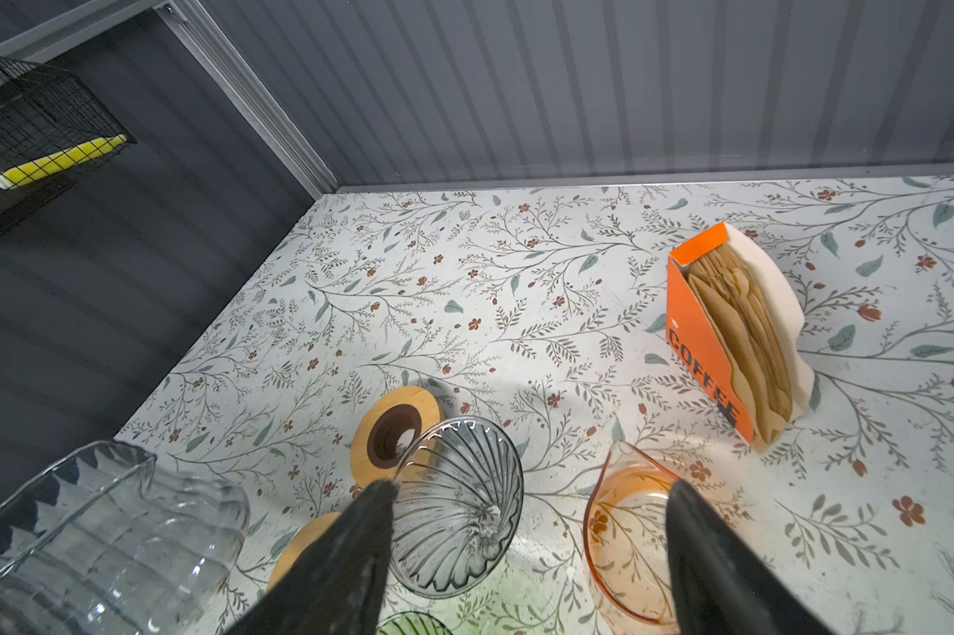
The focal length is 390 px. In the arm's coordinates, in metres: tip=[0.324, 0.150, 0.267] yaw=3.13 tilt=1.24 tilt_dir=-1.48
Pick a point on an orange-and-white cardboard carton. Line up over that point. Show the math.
Orange-and-white cardboard carton: pixel (690, 334)
Going straight down, the gripper lands at: (619, 597)
Gap right in the picture ≈ 0.083 m
Gap up in the picture ≈ 0.162 m
Picture right, in the arm's axes = (cos(yaw), sin(yaw)) = (cos(3.13), sin(3.13)) = (-1.000, 0.012)
Picture up, in the arm's axes = (-sin(yaw), cos(yaw)) = (-0.012, -1.000)
Move = gap right × picture right + gap up × picture up = 0.083 × (-1.000, 0.012) + 0.162 × (-0.012, -1.000) = (-0.085, -0.161) m
Target = tip + move = (0.324, 0.150) + (-0.085, -0.161) = (0.239, -0.011) m
Length of the move = √((-0.085)² + (-0.161)²) = 0.182 m
Lined up before the move (within 0.02 m)? 0.182 ≥ 0.02, so no
